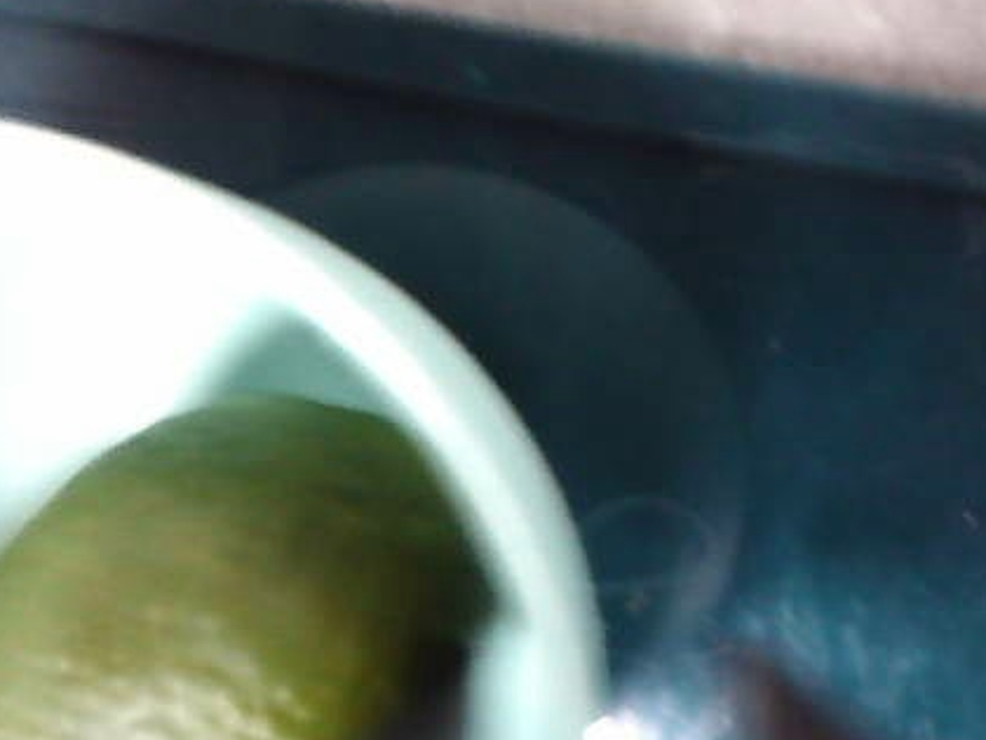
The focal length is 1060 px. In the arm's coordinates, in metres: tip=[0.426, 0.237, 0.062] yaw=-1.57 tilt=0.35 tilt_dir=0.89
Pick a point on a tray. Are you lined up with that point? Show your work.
Tray: at (963, 449)
Where the gripper would land: (650, 621)
Gap right in the image ≈ 0.038 m
Gap up in the image ≈ 0.026 m
Image right, in the arm's axes = (cos(yaw), sin(yaw)) = (cos(-1.57), sin(-1.57)) = (0.001, -1.000)
Image up, in the arm's axes = (-sin(yaw), cos(yaw)) = (1.000, 0.001)
Move = gap right × image right + gap up × image up = 0.038 × (0.001, -1.000) + 0.026 × (1.000, 0.001) = (0.026, -0.038) m
Goal = tip + move = (0.426, 0.237) + (0.026, -0.038) = (0.452, 0.199) m
Distance to move = √(0.026² + (-0.038)²) = 0.046 m
Lined up (within 0.02 m)? 0.046 ≥ 0.02, so no
